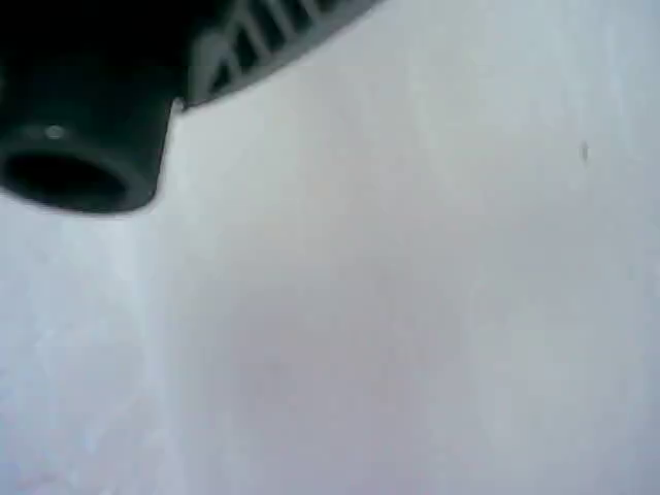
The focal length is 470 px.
**Give the depth of pixel (x=444, y=435) relative to the camera. No need to be exact.**
about 0.25 m

**What's the depth to pixel (x=622, y=276)? No need to be exact.**
about 0.22 m

**What depth does the camera see pixel (x=424, y=347) at? No need to be exact.**
about 0.24 m

**Guess how far pixel (x=448, y=459) is from the lens. No need to be exact.**
about 0.25 m

**Does pixel (x=632, y=283) sit beyond the 0.1 m mark from the camera? Answer yes or no.**
yes

**Please determine how far apart pixel (x=444, y=435) and pixel (x=424, y=347) are. No need to be exact.**
about 0.05 m

